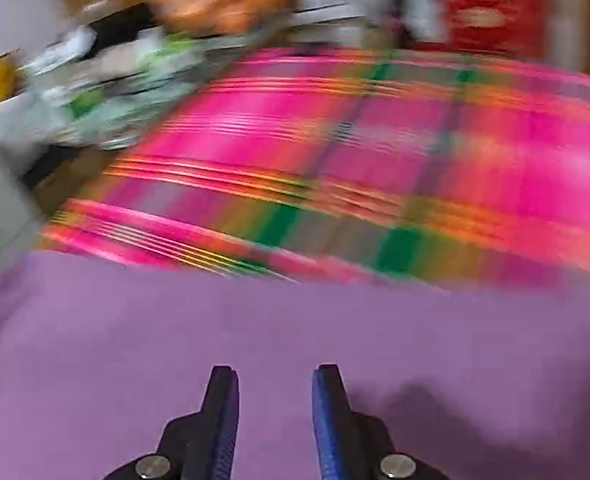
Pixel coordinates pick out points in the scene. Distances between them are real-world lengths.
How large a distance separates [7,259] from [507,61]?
136.8 centimetres

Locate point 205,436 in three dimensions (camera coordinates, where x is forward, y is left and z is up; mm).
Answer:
(87, 18, -41)

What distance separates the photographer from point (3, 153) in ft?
3.951

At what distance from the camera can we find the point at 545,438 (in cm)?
13.8

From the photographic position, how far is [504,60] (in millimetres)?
344

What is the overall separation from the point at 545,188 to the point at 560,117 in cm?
8.4

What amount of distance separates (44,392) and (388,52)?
39.3 centimetres

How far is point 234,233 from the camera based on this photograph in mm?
267

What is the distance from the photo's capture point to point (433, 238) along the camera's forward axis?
8.89 inches

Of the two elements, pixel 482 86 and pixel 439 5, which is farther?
pixel 439 5

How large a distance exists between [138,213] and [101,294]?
8.1 cm

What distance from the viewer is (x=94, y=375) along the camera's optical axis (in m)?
0.206

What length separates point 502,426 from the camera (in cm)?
14.7

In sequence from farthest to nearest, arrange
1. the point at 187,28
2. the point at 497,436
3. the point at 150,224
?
the point at 187,28
the point at 150,224
the point at 497,436

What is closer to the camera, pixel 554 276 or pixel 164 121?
pixel 554 276

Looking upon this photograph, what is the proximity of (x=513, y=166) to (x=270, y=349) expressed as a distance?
179 mm

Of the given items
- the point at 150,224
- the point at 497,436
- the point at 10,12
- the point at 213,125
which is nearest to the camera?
the point at 497,436

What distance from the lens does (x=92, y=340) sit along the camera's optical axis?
222 mm

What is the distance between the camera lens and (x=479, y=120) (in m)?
0.290

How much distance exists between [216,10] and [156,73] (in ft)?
0.677

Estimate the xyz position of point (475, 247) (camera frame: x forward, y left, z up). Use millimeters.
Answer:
(215, -90, -3)

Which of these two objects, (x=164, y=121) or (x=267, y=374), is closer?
(x=267, y=374)

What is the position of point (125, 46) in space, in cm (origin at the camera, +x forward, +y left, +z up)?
(94.6, 39.2, 45.9)
